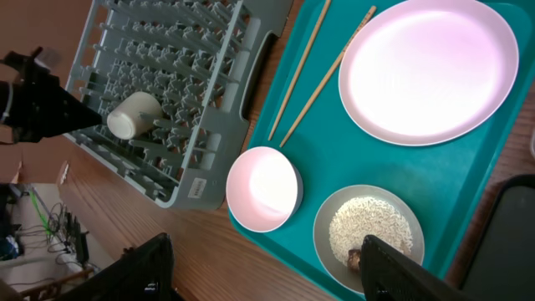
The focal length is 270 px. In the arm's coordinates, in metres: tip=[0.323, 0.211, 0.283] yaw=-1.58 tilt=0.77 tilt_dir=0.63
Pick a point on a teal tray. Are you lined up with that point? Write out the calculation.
Teal tray: pixel (437, 175)
Going straight down, the gripper lands at: (380, 211)
Offset right in the image: about 0.065 m
Offset up in the image: about 0.043 m
Image right, in the arm's axes = (cos(yaw), sin(yaw)) = (cos(-1.58), sin(-1.58)) = (-0.009, -1.000)
Image up, in the arm's axes = (-sin(yaw), cos(yaw)) = (1.000, -0.009)
Move = offset right * image right + offset up * image up = 0.065 * (-0.009, -1.000) + 0.043 * (1.000, -0.009) = (0.042, -0.065) m
Target = tip + move = (0.323, 0.211) + (0.042, -0.065) = (0.365, 0.146) m
Length of the move = sqrt(0.042^2 + (-0.065)^2) = 0.077 m
Lined up (within 0.02 m)? 0.077 >= 0.02, so no
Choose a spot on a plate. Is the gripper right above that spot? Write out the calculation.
Plate: pixel (430, 66)
Going straight down, the gripper lands at: (380, 211)
Offset right in the image: about 0.067 m
Offset up in the image: about 0.176 m
Image right, in the arm's axes = (cos(yaw), sin(yaw)) = (cos(-1.58), sin(-1.58)) = (-0.009, -1.000)
Image up, in the arm's axes = (-sin(yaw), cos(yaw)) = (1.000, -0.009)
Move = offset right * image right + offset up * image up = 0.067 * (-0.009, -1.000) + 0.176 * (1.000, -0.009) = (0.175, -0.069) m
Target = tip + move = (0.323, 0.211) + (0.175, -0.069) = (0.498, 0.142) m
Length of the move = sqrt(0.175^2 + (-0.069)^2) = 0.188 m
Lined up (within 0.02 m)? 0.188 >= 0.02, so no
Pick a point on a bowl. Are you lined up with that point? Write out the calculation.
Bowl: pixel (264, 182)
Going straight down, the gripper lands at: (380, 211)
Offset right in the image: about -0.168 m
Offset up in the image: about 0.038 m
Image right, in the arm's axes = (cos(yaw), sin(yaw)) = (cos(-1.58), sin(-1.58)) = (-0.009, -1.000)
Image up, in the arm's axes = (-sin(yaw), cos(yaw)) = (1.000, -0.009)
Move = offset right * image right + offset up * image up = -0.168 * (-0.009, -1.000) + 0.038 * (1.000, -0.009) = (0.040, 0.168) m
Target = tip + move = (0.323, 0.211) + (0.040, 0.168) = (0.363, 0.379) m
Length of the move = sqrt(0.040^2 + 0.168^2) = 0.173 m
Lined up (within 0.02 m)? 0.173 >= 0.02, so no
